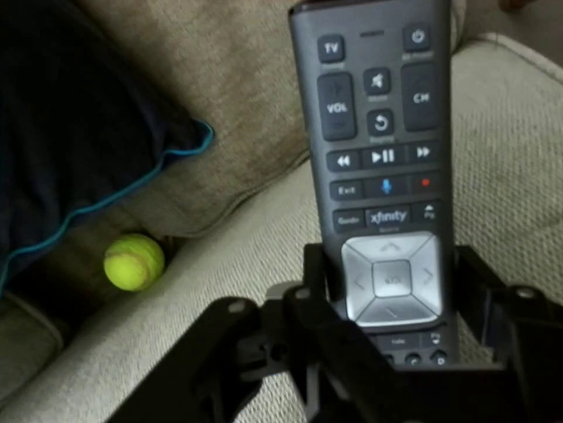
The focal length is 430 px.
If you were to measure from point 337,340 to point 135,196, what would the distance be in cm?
42.4

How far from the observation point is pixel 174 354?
3.95 inches

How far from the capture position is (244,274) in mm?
300

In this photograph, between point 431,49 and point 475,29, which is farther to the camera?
point 475,29

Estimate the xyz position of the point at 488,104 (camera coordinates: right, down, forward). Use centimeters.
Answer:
(13.5, -7.0, 27.3)

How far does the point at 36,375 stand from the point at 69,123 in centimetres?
27.4

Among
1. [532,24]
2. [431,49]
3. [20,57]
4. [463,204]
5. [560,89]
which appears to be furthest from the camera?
[532,24]

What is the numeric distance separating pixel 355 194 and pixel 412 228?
22 millimetres

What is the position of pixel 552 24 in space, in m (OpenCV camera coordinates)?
(0.489, -0.337, 0.747)

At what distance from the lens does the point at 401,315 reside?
0.148 metres

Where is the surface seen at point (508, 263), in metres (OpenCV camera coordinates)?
(0.107, 0.024, 0.196)

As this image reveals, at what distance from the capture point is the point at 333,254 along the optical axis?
0.146 meters

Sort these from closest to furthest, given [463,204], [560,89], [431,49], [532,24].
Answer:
[431,49] → [463,204] → [560,89] → [532,24]

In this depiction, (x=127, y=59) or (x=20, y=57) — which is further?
(x=127, y=59)

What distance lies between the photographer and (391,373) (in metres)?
0.084

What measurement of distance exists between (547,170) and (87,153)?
12.73 inches

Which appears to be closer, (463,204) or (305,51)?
(305,51)

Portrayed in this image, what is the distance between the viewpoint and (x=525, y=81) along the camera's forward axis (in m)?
0.275

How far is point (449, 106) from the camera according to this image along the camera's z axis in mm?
130

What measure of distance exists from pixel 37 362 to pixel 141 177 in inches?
9.03

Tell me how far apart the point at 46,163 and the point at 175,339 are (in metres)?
0.161

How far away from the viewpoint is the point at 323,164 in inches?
5.42

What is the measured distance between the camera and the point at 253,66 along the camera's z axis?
0.410 m
